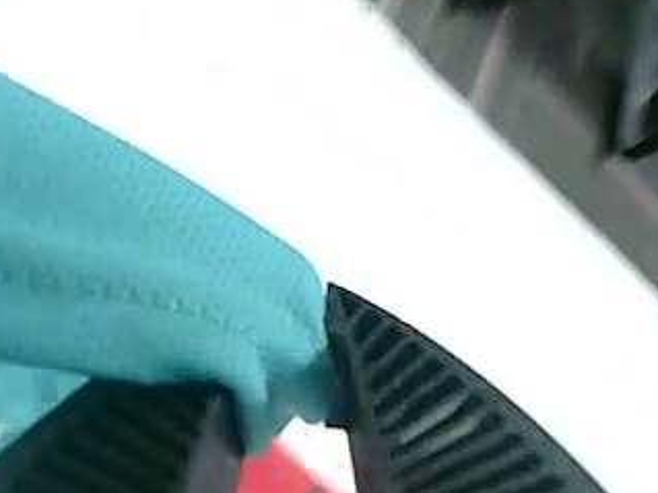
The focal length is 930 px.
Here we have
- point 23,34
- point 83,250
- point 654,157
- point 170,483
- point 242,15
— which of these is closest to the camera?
point 170,483

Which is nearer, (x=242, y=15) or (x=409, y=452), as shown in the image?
(x=409, y=452)

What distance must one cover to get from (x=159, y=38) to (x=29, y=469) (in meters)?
0.21

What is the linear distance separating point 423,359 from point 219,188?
0.18 m

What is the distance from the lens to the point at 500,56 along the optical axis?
1700 mm

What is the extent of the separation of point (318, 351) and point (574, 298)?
0.880ft

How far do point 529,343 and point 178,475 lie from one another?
0.889 ft

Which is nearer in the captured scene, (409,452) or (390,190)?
(409,452)

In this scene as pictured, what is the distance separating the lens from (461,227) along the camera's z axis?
347 millimetres

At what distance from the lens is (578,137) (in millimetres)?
1784

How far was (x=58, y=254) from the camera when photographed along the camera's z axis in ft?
0.40

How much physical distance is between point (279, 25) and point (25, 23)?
0.09 m

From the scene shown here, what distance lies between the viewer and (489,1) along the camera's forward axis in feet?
5.58

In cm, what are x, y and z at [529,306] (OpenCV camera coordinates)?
(7.7, 2.3, 35.7)

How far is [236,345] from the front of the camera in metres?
0.12

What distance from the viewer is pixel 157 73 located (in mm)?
285

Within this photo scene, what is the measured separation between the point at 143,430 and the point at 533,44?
69.81 inches

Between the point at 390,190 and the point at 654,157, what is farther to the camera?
the point at 654,157

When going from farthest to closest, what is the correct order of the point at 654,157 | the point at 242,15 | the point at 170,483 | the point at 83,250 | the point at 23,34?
the point at 654,157, the point at 242,15, the point at 23,34, the point at 83,250, the point at 170,483

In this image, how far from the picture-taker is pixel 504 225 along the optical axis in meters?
0.36

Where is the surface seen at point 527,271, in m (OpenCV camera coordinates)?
(0.077, 0.010, 0.363)

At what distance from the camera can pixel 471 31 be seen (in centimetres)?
166.6

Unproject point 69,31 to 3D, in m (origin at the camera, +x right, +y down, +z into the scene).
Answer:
(-0.076, -0.063, 0.270)
